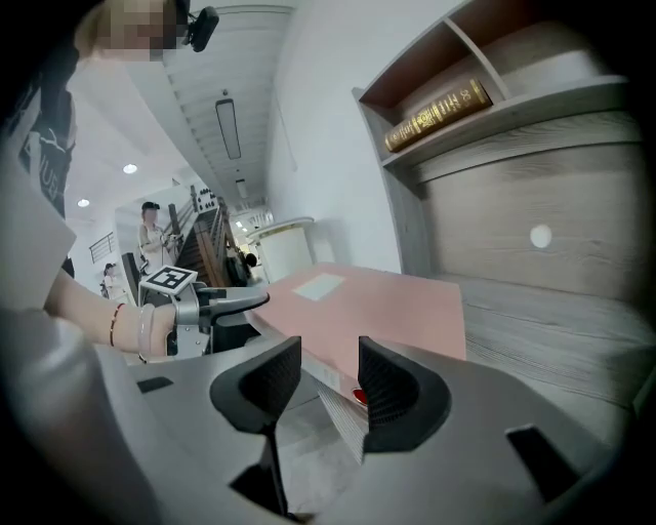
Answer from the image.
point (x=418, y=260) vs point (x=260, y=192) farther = point (x=260, y=192)
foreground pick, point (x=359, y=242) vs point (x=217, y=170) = point (x=359, y=242)
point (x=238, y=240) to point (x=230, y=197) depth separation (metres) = 0.63
